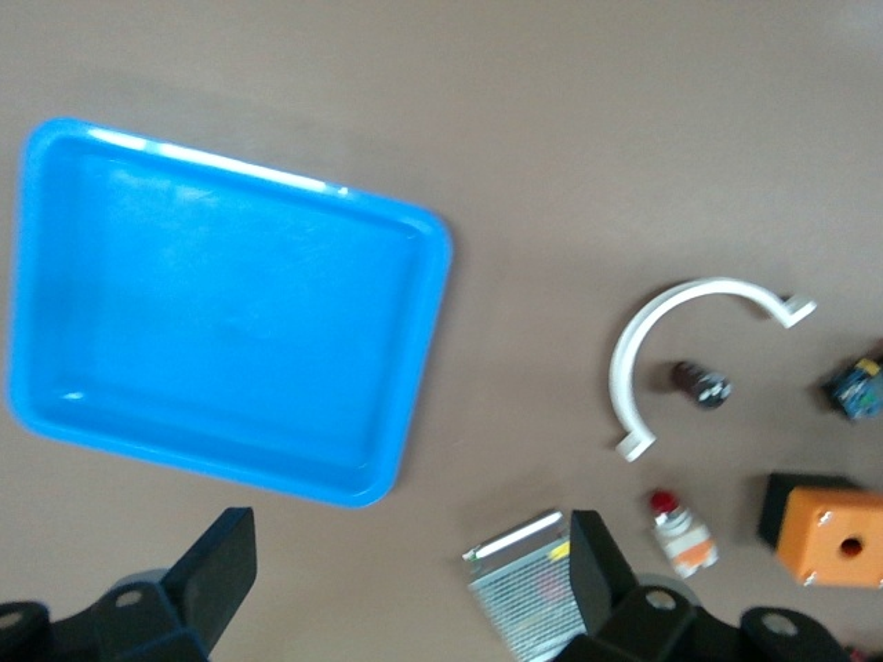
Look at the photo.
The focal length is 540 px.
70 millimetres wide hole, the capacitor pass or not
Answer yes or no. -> yes
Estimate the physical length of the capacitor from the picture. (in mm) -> ~51 millimetres
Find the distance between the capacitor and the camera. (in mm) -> ~430 millimetres
